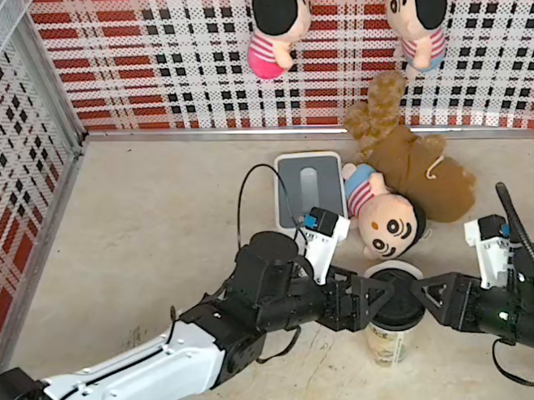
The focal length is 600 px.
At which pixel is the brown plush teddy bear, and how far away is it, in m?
(413, 164), 1.034 m
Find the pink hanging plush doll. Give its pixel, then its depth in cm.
(279, 10), 95.9 cm
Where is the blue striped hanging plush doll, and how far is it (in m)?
(416, 2), 0.933 m
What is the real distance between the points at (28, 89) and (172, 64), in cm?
26.5
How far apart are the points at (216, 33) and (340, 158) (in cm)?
32.7
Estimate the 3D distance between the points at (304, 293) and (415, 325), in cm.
16.6
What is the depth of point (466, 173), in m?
1.036
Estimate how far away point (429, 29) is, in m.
0.963
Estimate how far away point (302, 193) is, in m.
1.087
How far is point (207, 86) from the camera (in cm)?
120.8
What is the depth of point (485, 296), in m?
0.718
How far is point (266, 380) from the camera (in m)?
0.906
